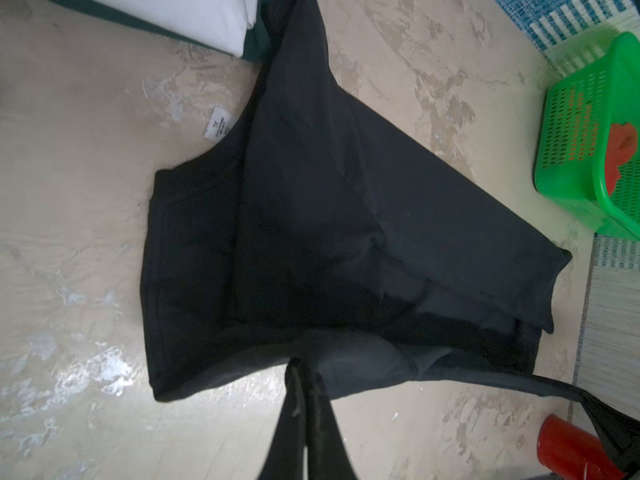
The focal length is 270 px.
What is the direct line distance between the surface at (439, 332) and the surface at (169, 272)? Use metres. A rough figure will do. ~0.35 meters
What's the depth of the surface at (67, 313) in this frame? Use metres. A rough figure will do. The camera is 0.19 meters from the surface at (67, 313).
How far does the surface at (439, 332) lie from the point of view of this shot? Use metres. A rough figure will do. It's roughly 0.39 meters from the lens.
